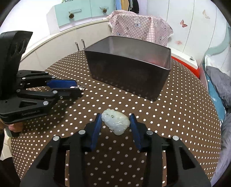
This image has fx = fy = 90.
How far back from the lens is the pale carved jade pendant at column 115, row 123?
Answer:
115 mm
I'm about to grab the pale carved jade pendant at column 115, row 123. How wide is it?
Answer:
28 mm
